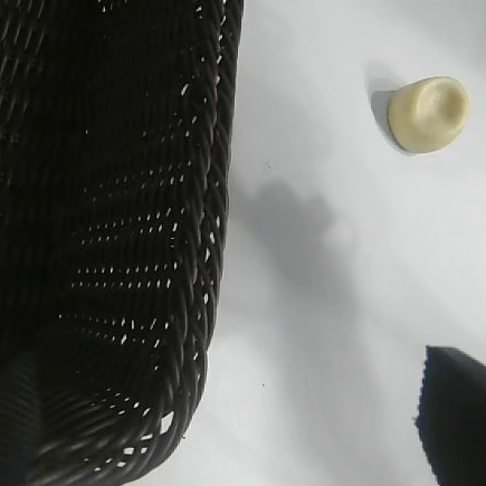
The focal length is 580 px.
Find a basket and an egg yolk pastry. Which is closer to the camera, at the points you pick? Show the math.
Basket: pixel (206, 168), depth ≈ 24.1 cm
Egg yolk pastry: pixel (430, 114), depth ≈ 41.2 cm
Comparison: 24.1 < 41.2
Answer: basket
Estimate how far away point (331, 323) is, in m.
0.40
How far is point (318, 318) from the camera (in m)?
0.40
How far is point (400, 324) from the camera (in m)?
0.43
